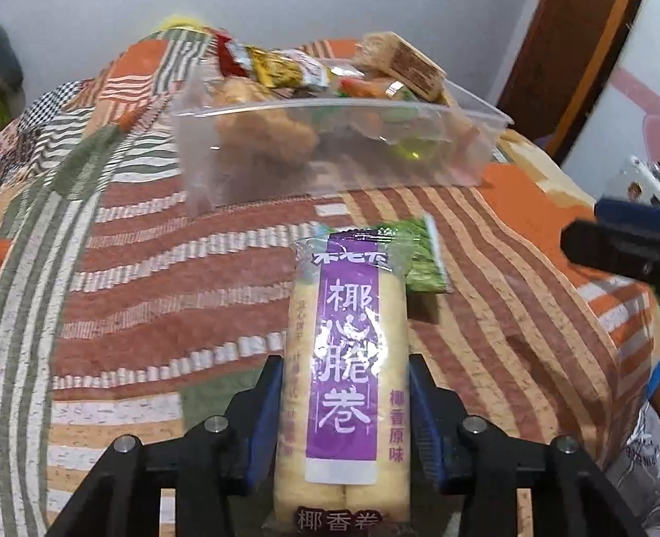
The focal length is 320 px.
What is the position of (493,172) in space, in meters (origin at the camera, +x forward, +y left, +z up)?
(0.290, -0.166, 0.101)

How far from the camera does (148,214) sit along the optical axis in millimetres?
217

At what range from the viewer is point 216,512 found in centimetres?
4.7

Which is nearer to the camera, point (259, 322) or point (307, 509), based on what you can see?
point (307, 509)

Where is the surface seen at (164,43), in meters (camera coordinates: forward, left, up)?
(0.571, 0.416, 0.557)

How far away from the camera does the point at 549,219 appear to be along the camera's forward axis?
23.9 cm

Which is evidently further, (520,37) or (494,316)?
(520,37)

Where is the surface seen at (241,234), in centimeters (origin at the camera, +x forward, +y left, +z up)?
(19.1, 5.4, 2.1)

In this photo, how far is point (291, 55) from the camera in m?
0.23

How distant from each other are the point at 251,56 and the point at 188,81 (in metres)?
0.05

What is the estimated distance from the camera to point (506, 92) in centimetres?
182.3

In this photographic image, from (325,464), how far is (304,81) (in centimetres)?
25.0

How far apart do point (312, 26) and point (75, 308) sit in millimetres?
1709

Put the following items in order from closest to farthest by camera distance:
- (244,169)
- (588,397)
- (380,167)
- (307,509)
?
(307,509) < (588,397) < (244,169) < (380,167)

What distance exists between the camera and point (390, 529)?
74 millimetres

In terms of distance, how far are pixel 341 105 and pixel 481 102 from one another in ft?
0.51

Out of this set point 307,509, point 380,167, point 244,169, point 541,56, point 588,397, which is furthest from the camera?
point 541,56

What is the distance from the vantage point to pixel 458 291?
0.547 ft

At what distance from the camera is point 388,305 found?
0.377 ft

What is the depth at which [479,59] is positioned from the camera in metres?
1.70

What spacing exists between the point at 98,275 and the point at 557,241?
33.6cm

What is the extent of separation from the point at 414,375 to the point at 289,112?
0.16m

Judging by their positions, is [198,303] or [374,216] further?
[374,216]
